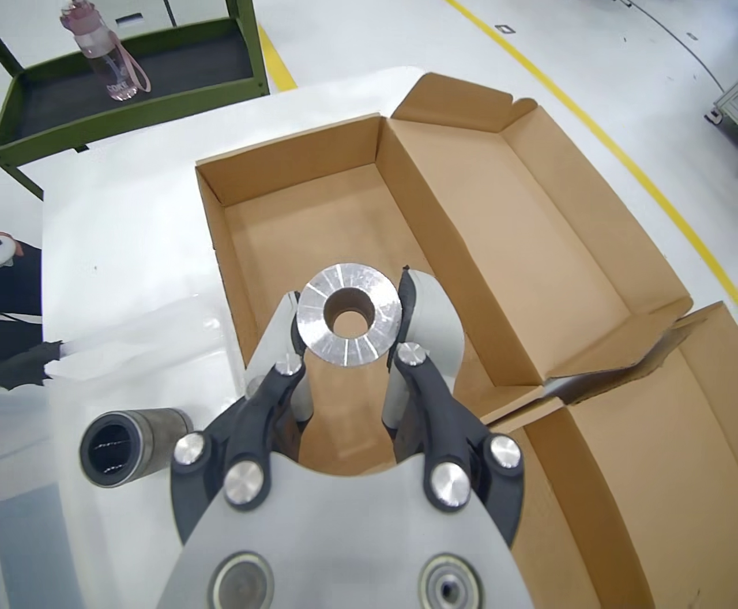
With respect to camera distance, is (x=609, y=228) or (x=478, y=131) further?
(x=478, y=131)

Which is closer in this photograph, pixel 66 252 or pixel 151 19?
pixel 66 252

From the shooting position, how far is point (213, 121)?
0.387 meters

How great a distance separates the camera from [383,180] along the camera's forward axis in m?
0.354

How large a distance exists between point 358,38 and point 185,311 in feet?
6.562

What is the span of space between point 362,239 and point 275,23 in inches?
83.51

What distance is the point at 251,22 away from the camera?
1.781 feet

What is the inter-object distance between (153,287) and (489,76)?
1957 millimetres

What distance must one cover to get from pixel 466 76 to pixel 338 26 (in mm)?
861

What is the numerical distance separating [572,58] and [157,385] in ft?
8.852

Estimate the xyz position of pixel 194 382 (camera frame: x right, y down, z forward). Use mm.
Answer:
(-163, 88, 267)

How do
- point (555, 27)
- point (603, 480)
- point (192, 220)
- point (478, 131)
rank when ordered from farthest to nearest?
1. point (555, 27)
2. point (478, 131)
3. point (192, 220)
4. point (603, 480)

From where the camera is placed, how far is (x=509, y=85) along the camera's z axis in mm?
1466

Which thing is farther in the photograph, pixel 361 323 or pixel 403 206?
pixel 403 206

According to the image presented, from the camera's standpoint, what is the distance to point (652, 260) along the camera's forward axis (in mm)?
292

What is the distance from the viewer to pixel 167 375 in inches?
10.53

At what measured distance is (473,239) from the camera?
0.256m

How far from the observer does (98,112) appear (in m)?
0.642

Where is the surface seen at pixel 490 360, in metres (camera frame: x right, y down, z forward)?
(0.126, 0.066, 0.262)

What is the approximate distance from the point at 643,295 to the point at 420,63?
1.770m

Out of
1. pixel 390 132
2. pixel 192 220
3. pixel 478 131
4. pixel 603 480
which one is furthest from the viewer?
pixel 478 131

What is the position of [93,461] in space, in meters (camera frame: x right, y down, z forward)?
(-0.191, 0.121, 0.183)

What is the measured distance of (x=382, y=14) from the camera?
66.78 inches
